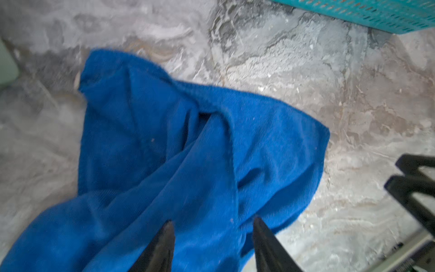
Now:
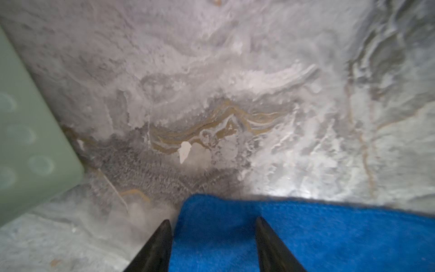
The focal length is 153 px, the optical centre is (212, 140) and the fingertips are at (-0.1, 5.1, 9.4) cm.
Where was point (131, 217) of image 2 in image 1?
[61, 115]
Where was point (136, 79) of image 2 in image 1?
[71, 15]
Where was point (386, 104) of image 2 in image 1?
[230, 55]
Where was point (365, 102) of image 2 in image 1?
[219, 52]
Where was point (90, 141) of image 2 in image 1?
[26, 52]
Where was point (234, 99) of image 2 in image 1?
[143, 39]
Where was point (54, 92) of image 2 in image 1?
out of view
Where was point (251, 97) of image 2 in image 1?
[154, 39]
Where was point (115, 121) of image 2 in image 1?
[51, 41]
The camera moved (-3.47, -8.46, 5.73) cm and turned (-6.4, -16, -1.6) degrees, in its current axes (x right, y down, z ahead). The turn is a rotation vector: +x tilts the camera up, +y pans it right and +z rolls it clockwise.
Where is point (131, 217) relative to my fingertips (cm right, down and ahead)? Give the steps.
In image 1: (61, 115)
Lens distortion: small
Without the rotation = (61, 115) rotated by (6.4, 16, 1.6) degrees = (127, 101)
Disparity in y = 101 − 217 = -116 px
Pixels from centre = 101 − 140 = -39 px
Depth = (focal length × move down − pixels from centre × move ahead) ÷ disparity = (153 × (-8.46) − (-39) × 5.73) ÷ (-116) = (-1294.38 − (-223.47)) ÷ (-116) = -1070.91 ÷ (-116) = 9.2 cm
Right of the camera ≈ -4.9 cm
Down from the camera ≈ 4.4 cm
Offset = (right, down, depth) − fingertips = (-4.9, 4.4, 9.2) − (-0.1, 5.1, 9.4) = (-4.8, -0.7, -0.2) cm
Between the fingers? maybe
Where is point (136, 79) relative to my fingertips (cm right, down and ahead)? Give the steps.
In image 1: (71, 15)
Lens distortion: small, but non-square pixels can throw off triangulation
Estimated depth ≈ 8.6 cm
Right of the camera ≈ -4.3 cm
Down from the camera ≈ -3.2 cm
Offset = (right, down, depth) − fingertips = (-4.3, -3.2, 8.6) − (-0.1, 5.1, 9.4) = (-4.2, -8.3, -0.8) cm
Between the fingers? no
